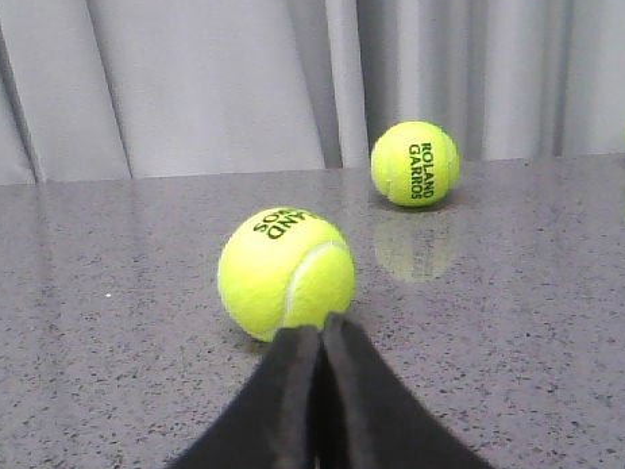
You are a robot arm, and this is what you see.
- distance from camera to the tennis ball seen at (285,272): 30.2 cm
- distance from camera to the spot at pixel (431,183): 49.7 cm
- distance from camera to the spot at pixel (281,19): 60.7 cm
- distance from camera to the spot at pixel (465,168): 62.8 cm
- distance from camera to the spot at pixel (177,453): 26.2 cm
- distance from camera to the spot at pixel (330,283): 31.2 cm
